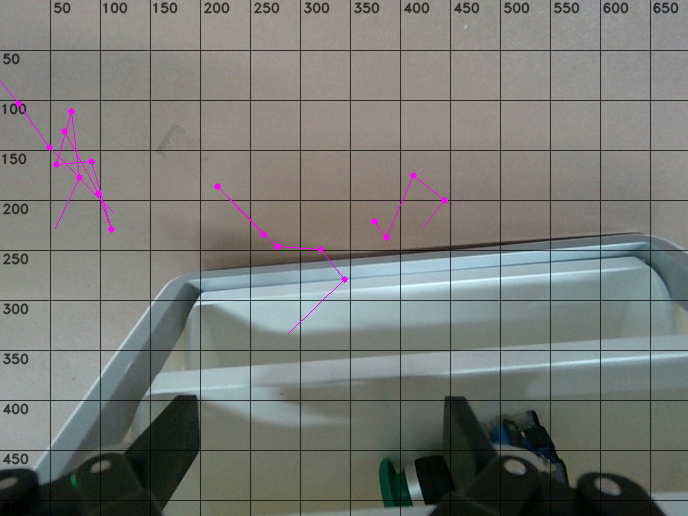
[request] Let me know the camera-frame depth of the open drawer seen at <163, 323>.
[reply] 209 millimeters
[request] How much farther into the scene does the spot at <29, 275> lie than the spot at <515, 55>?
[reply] 68 millimeters
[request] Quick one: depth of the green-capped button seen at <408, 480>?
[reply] 191 millimeters
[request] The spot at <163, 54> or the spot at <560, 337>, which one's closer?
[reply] The spot at <163, 54>
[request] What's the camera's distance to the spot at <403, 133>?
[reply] 214 millimeters
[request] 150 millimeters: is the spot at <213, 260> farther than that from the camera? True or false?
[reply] True
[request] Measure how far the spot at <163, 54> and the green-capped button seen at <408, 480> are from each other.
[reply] 232 millimeters
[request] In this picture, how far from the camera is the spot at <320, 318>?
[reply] 241 millimeters
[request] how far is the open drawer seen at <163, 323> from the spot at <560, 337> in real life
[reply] 223 millimeters
